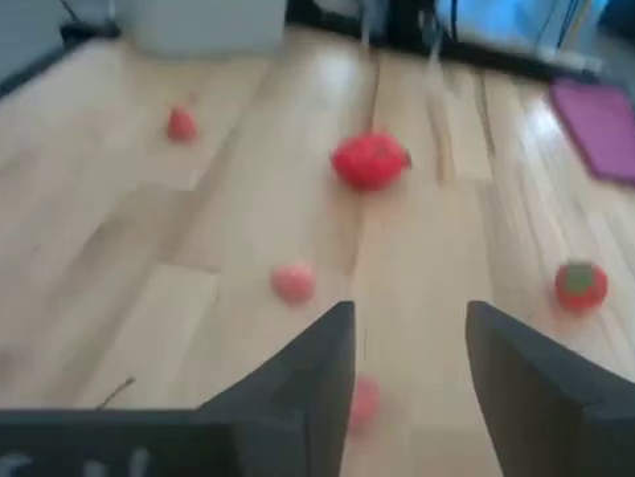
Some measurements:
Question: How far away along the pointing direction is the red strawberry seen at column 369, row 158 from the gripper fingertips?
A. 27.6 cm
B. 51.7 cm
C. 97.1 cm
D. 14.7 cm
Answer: A. 27.6 cm

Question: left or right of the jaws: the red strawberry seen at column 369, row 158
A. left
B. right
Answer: A. left

